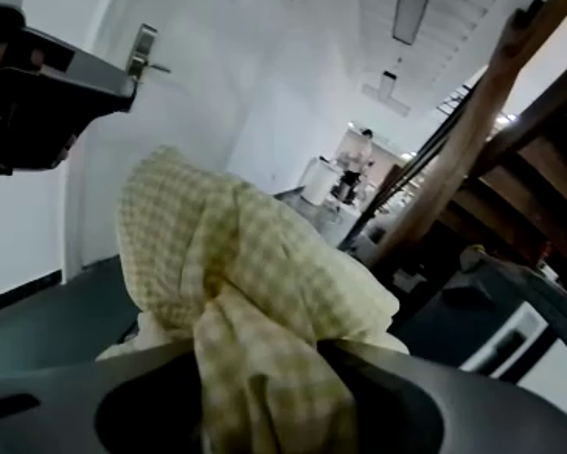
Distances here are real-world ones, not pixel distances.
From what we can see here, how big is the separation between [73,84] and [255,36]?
1.378 metres

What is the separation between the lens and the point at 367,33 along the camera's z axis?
2.342 meters

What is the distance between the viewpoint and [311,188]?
4.089 metres

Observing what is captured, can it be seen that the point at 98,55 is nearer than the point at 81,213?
Yes

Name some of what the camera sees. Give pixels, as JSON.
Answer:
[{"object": "yellow checked cloth", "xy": [243, 285]}]

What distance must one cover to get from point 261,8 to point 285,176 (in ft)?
7.547

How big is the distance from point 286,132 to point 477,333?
7.631 feet

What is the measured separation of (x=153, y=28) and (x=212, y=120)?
0.644 metres

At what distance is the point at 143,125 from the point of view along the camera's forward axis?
2.828ft

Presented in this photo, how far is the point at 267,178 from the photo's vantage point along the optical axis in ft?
8.668

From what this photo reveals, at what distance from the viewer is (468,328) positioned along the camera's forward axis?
451mm

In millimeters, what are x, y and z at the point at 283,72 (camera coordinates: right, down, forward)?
(8, -1165, 1567)

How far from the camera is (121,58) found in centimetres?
59.4

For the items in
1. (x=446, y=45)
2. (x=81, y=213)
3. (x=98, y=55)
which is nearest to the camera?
(x=98, y=55)

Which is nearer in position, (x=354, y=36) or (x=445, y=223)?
(x=445, y=223)

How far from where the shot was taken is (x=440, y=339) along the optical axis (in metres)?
0.517

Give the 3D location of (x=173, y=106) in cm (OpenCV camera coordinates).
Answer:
(-50.8, -55.8, 94.3)

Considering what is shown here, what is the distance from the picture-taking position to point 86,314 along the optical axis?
82.8 cm
